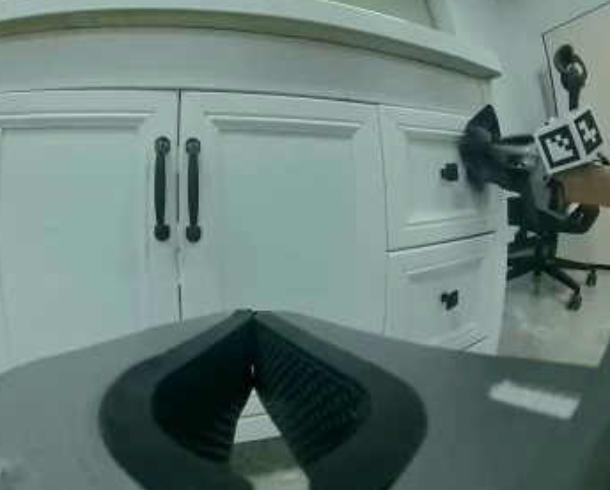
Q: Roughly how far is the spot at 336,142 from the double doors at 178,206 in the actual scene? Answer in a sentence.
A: The straight-line distance between the spot at 336,142 and the double doors at 178,206 is 22.5 cm.
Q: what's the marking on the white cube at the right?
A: black and white square fiducial-style markers
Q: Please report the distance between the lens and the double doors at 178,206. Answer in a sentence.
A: The double doors at 178,206 sits 27.7 cm from the camera.
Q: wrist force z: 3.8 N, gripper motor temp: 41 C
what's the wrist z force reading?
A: The wrist z force reads 3.8 N.
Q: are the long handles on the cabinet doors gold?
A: no, they're black
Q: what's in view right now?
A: A white cabinet with two doors and some drawers sits behind the gripper's dark fingers, with another gripper-like device and an office chair off to the right.
